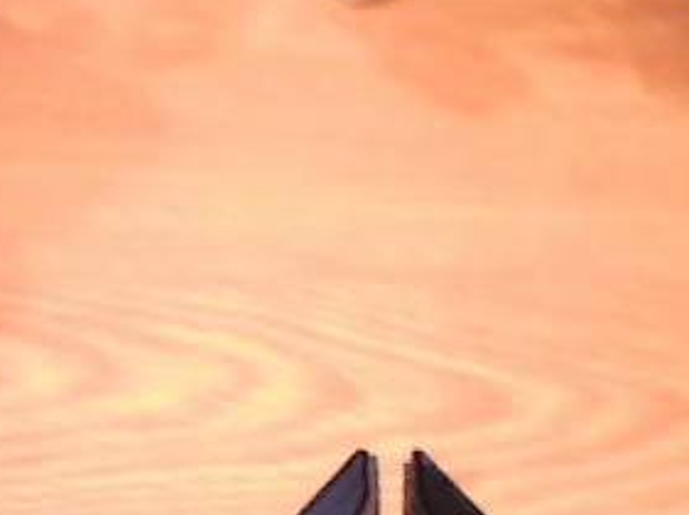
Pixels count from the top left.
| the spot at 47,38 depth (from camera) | 39.9 centimetres. |
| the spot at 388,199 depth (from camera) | 34.2 centimetres. |
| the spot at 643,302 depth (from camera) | 31.1 centimetres. |
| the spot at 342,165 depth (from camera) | 35.2 centimetres. |
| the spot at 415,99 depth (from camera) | 36.8 centimetres. |
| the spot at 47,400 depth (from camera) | 30.5 centimetres. |
